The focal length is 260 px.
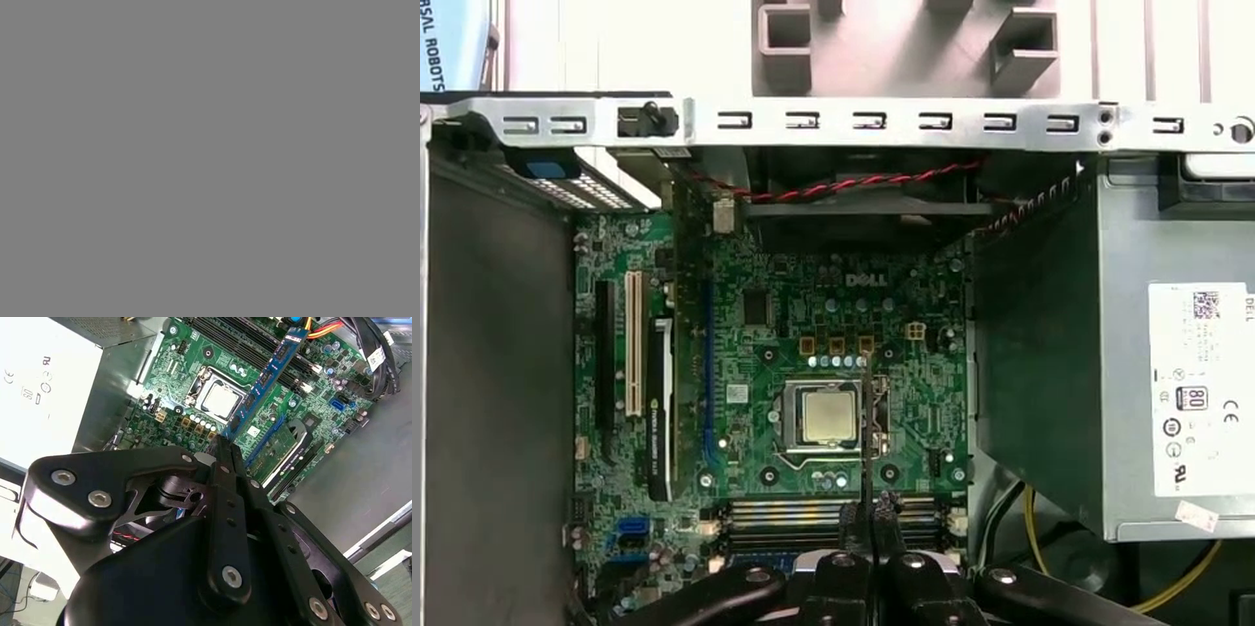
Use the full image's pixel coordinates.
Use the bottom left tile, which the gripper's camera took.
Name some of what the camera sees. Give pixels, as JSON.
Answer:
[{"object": "ram", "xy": [267, 378]}]

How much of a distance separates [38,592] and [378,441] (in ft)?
1.38

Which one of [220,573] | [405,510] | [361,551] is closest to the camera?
[220,573]

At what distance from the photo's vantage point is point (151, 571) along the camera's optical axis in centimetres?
6.5

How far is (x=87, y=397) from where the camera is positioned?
165 millimetres

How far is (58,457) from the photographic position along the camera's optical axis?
0.08 meters

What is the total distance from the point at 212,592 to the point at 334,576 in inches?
2.38

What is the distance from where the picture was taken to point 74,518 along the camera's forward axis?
69mm

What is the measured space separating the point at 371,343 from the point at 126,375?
0.21 metres

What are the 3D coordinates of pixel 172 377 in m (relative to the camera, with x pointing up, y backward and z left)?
(0.106, -0.293, 0.037)

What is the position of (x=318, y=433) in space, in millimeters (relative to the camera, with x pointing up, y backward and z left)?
(44, -317, -141)

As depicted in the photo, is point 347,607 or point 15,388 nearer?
point 347,607

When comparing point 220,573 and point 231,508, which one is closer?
point 220,573

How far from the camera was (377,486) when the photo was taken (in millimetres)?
230

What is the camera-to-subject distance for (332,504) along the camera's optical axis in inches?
10.89

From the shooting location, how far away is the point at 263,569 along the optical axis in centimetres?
8.3

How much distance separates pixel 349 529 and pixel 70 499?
0.770 feet

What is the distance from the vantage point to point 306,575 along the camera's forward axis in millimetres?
78
